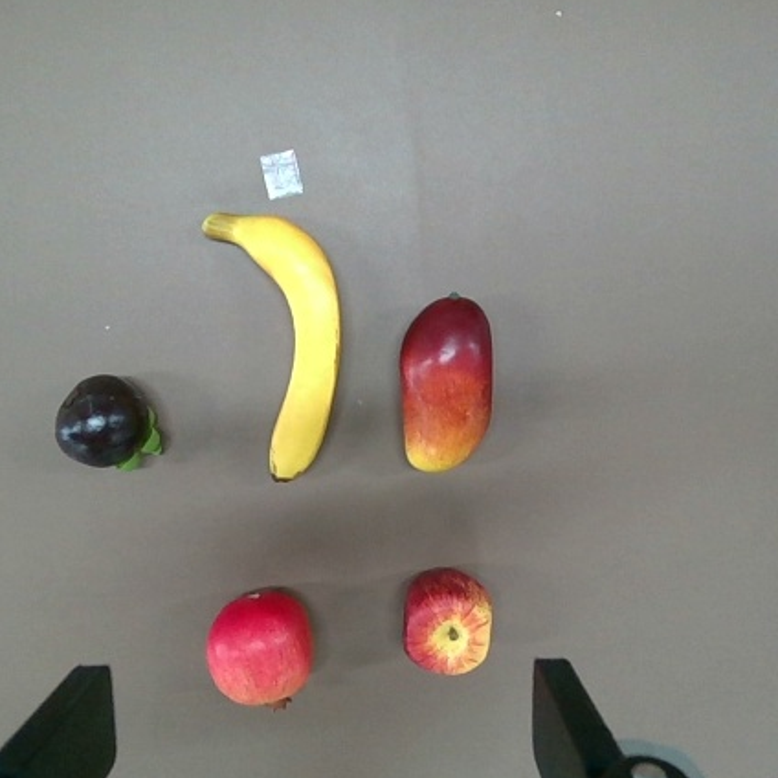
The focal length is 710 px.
Question: Swiping on a touchscreen showing this image from the red round fruit at pixel x=259, y=639 straight over to the apple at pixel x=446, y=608, would the swipe go left or right?
(a) left
(b) right
Answer: (b) right

Question: Drawing a vertical divider line midway between the apple and the banana, which side of it is the banana on, right or left?
(a) right
(b) left
Answer: (b) left

Question: If the red round fruit at pixel x=259, y=639 were shoved to the left across the picture, would it head toward the middle or the edge?
(a) the middle
(b) the edge
Answer: (b) the edge

